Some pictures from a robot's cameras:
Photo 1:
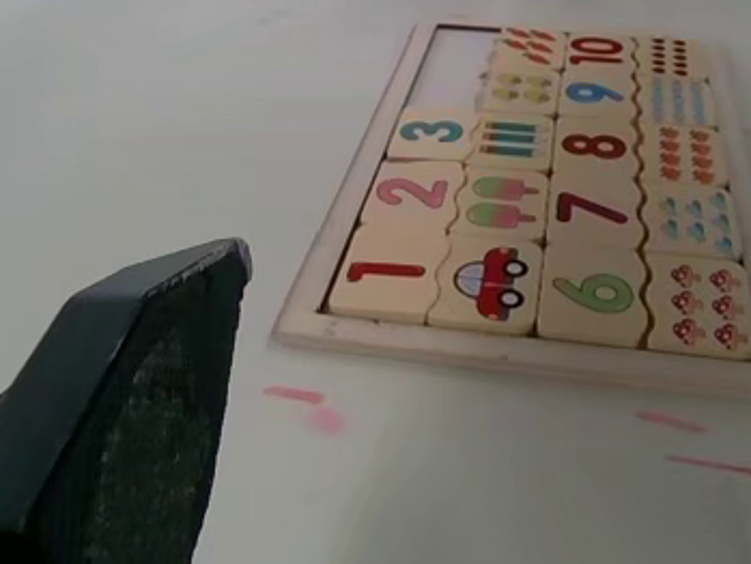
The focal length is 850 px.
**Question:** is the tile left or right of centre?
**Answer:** right

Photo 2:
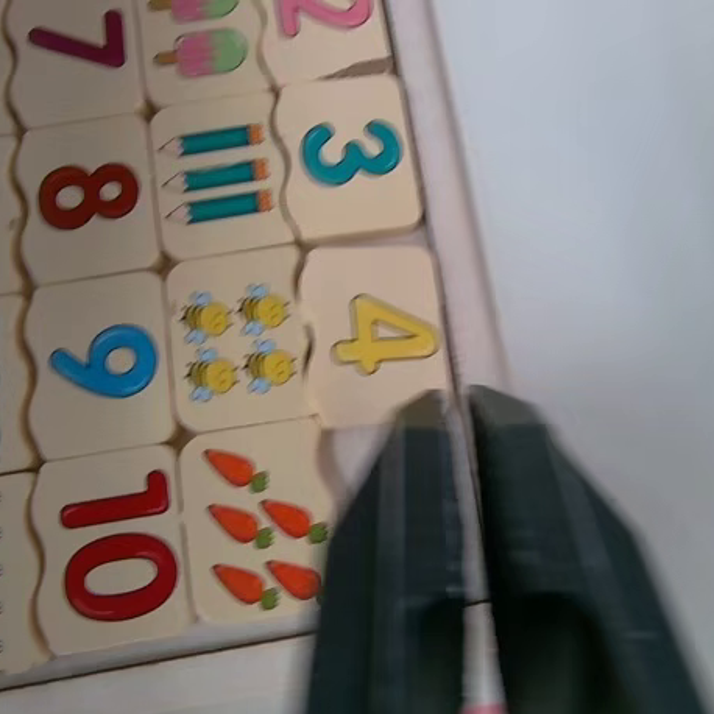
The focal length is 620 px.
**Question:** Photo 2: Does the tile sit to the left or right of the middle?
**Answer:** left

